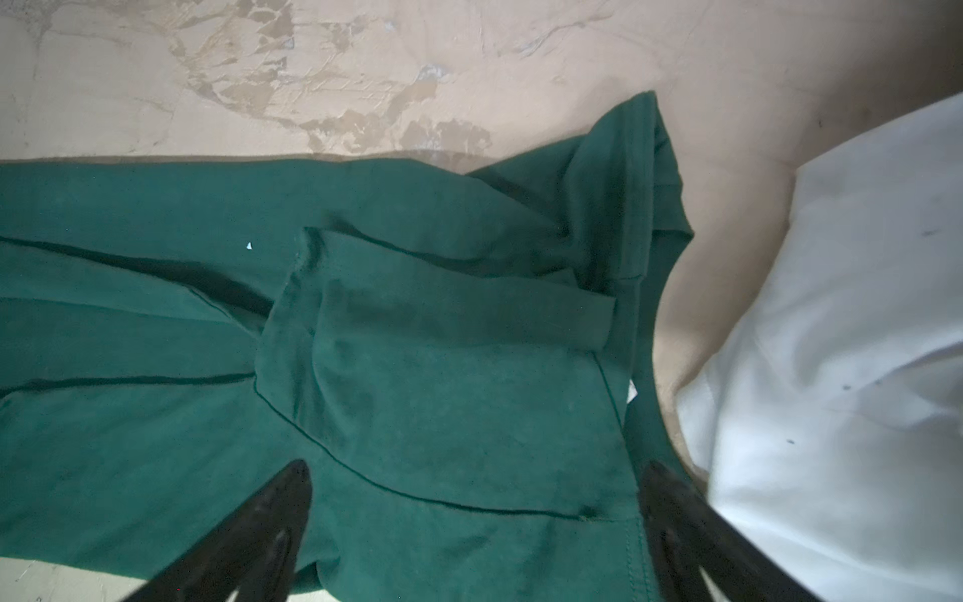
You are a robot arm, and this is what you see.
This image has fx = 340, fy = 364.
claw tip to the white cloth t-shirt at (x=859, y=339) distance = 147mm
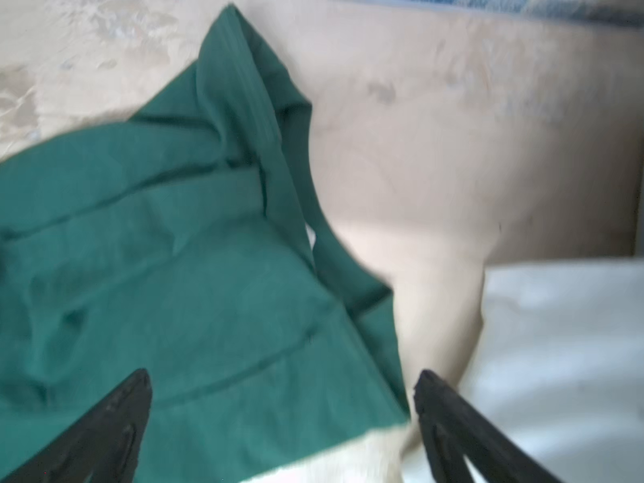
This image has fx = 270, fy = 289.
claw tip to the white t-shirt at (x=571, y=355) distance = 156mm
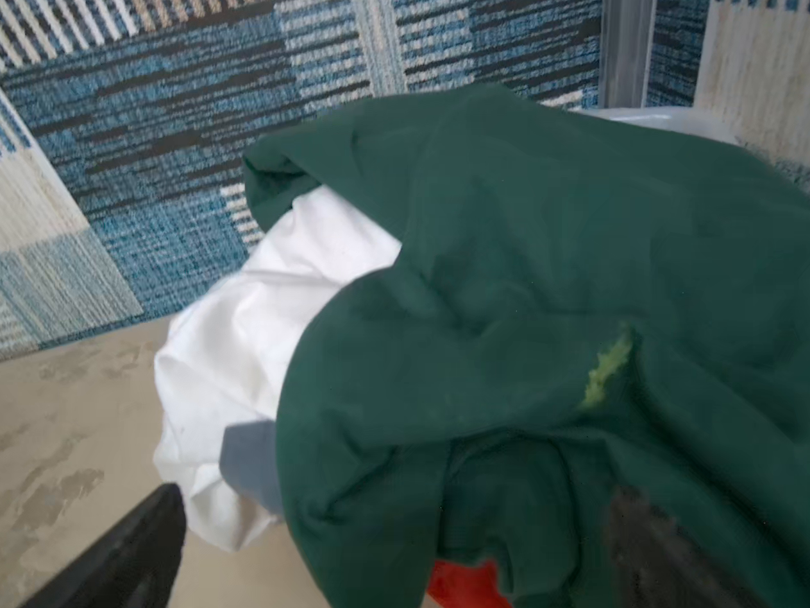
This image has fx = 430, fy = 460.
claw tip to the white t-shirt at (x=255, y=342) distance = 101mm
